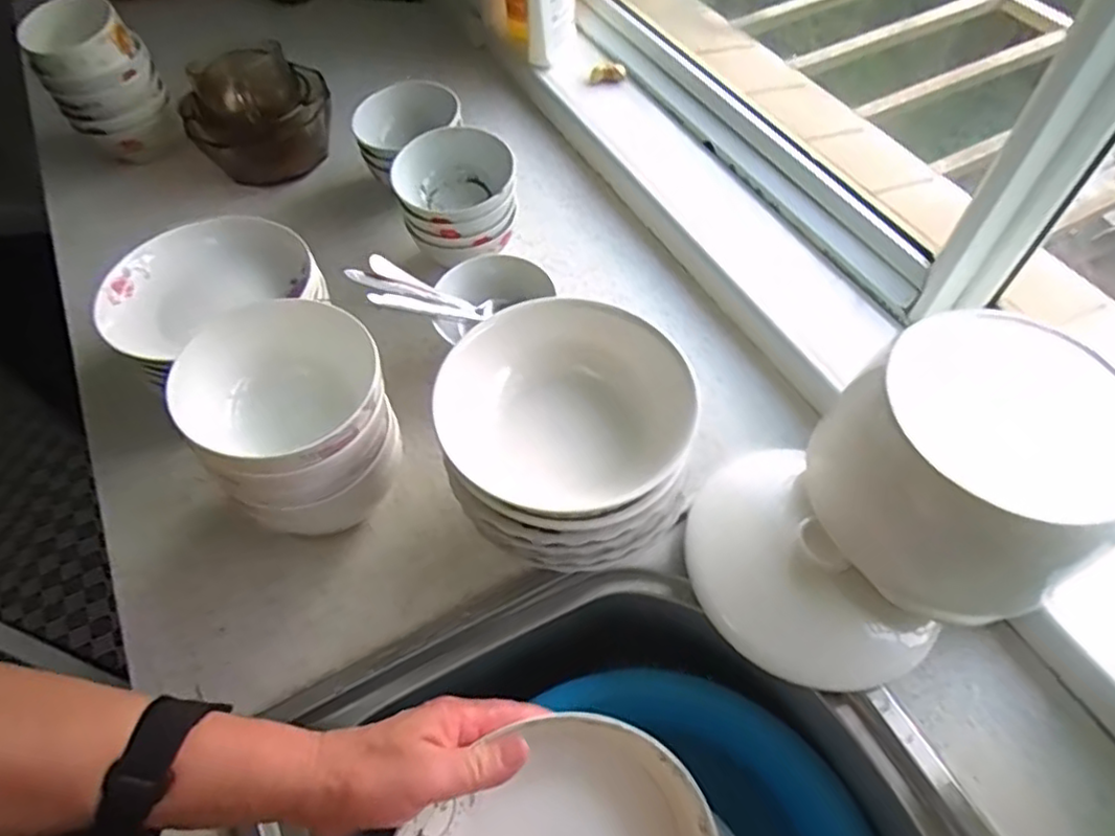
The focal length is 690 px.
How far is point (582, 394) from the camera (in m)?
0.439
